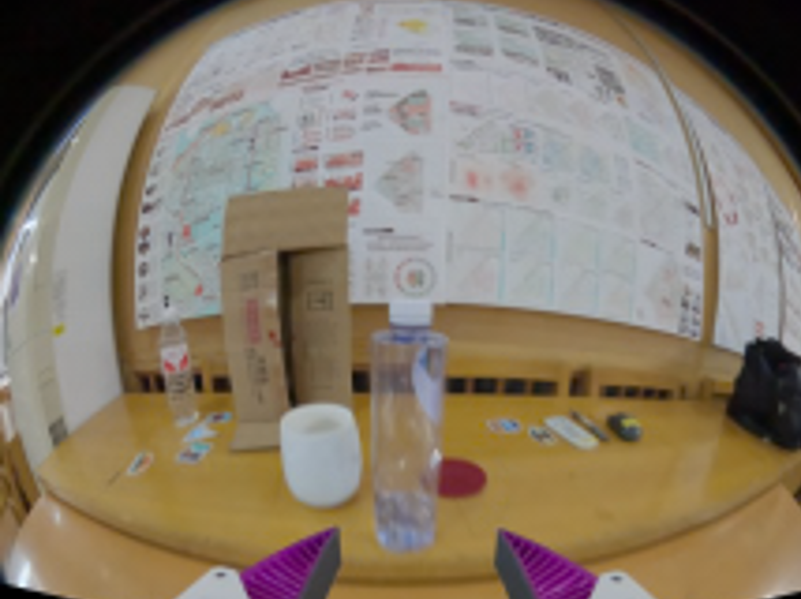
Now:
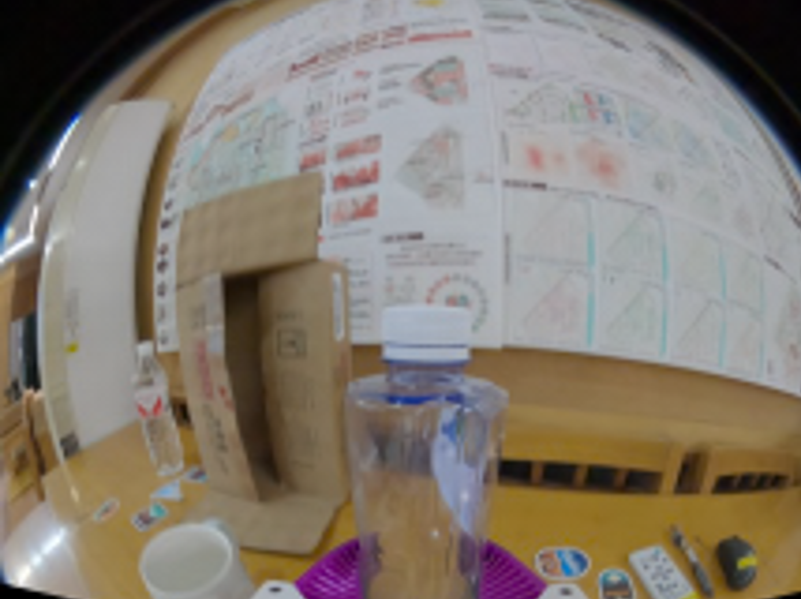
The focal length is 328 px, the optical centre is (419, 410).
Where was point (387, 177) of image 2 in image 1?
[368, 187]
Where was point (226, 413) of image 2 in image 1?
[273, 351]
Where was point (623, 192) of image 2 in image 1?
[529, 203]
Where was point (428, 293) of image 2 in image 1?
[396, 269]
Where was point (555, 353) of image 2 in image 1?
[478, 307]
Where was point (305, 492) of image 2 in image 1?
hidden
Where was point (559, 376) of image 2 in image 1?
[481, 321]
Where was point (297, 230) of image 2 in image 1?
[332, 225]
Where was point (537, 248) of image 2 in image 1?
[468, 241]
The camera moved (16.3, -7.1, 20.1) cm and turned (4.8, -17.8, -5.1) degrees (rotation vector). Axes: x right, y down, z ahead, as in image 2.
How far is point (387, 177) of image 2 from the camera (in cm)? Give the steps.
Match in image 1: (368, 187)
Lens distortion: too large to triangulate
Estimated depth ~ 39.9 cm
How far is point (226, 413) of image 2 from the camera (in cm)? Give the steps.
Match in image 1: (273, 351)
Lens distortion: too large to triangulate
Estimated depth ~ 34.6 cm
